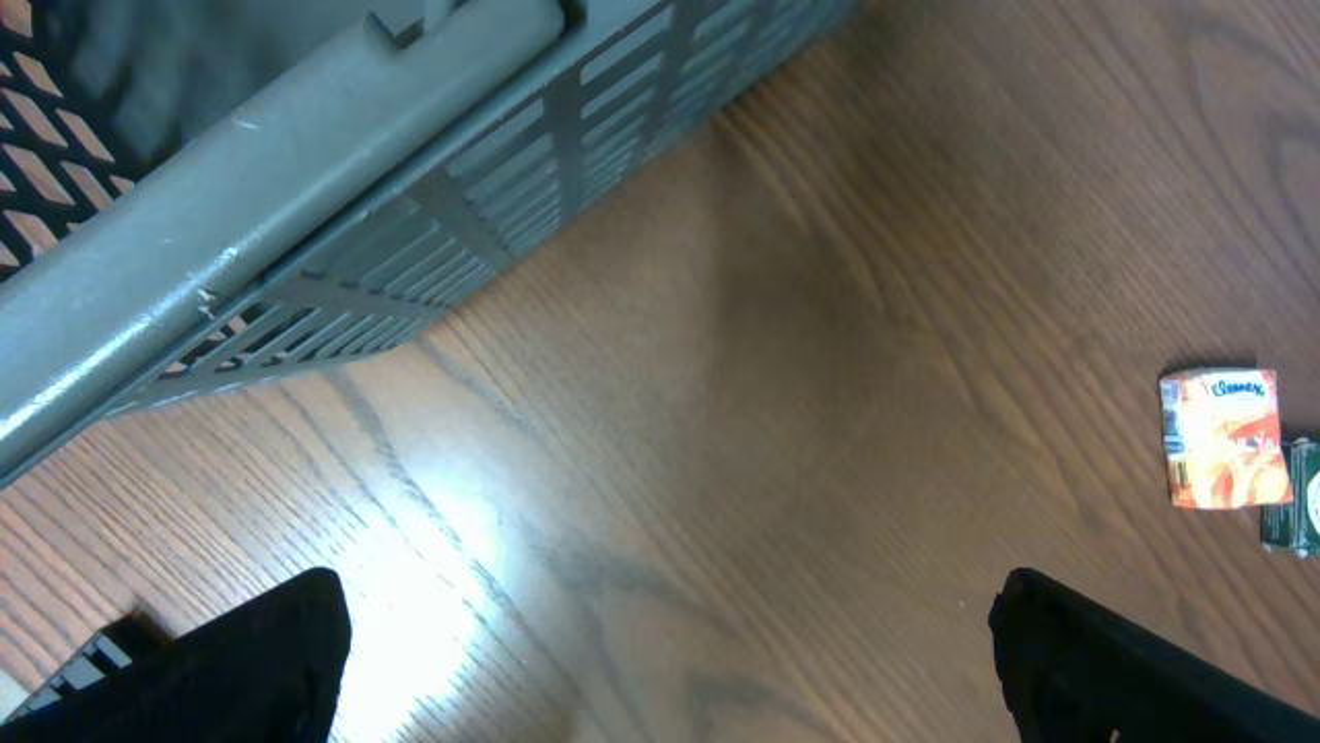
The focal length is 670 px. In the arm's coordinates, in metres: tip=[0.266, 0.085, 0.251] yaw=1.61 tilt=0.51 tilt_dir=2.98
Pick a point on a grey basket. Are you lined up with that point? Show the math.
Grey basket: pixel (254, 275)
Spot straight below the gripper: (607, 458)
Error right in the image ~ -0.069 m
Error up in the image ~ 0.051 m
Image right, in the arm's axes = (cos(yaw), sin(yaw)) = (cos(1.61), sin(1.61)) = (-0.039, 0.999)
Image up, in the arm's axes = (-sin(yaw), cos(yaw)) = (-0.999, -0.039)
Move = error right * image right + error up * image up = -0.069 * (-0.039, 0.999) + 0.051 * (-0.999, -0.039) = (-0.048, -0.071) m
New position = tip + move = (0.266, 0.085) + (-0.048, -0.071) = (0.218, 0.014) m
Distance to move = sqrt((-0.048)**2 + (-0.071)**2) = 0.086 m
Lined up (within 0.02 m)? 0.086 >= 0.02, so no
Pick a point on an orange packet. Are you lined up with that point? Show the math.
Orange packet: pixel (1222, 401)
Spot straight below the gripper: (607, 458)
Error right in the image ~ 0.327 m
Error up in the image ~ 0.034 m
Image right, in the arm's axes = (cos(yaw), sin(yaw)) = (cos(1.61), sin(1.61)) = (-0.039, 0.999)
Image up, in the arm's axes = (-sin(yaw), cos(yaw)) = (-0.999, -0.039)
Move = error right * image right + error up * image up = 0.327 * (-0.039, 0.999) + 0.034 * (-0.999, -0.039) = (-0.047, 0.325) m
New position = tip + move = (0.266, 0.085) + (-0.047, 0.325) = (0.219, 0.410) m
Distance to move = sqrt((-0.047)**2 + 0.325**2) = 0.328 m
Lined up (within 0.02 m)? 0.328 >= 0.02, so no
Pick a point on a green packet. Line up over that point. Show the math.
Green packet: pixel (1290, 523)
Spot straight below the gripper: (607, 458)
Error right in the image ~ 0.379 m
Error up in the image ~ -0.033 m
Image right, in the arm's axes = (cos(yaw), sin(yaw)) = (cos(1.61), sin(1.61)) = (-0.039, 0.999)
Image up, in the arm's axes = (-sin(yaw), cos(yaw)) = (-0.999, -0.039)
Move = error right * image right + error up * image up = 0.379 * (-0.039, 0.999) + (-0.033) * (-0.999, -0.039) = (0.018, 0.380) m
New position = tip + move = (0.266, 0.085) + (0.018, 0.380) = (0.284, 0.465) m
Distance to move = sqrt(0.018**2 + 0.380**2) = 0.380 m
Lined up before moving (within 0.02 m)? 0.380 >= 0.02, so no
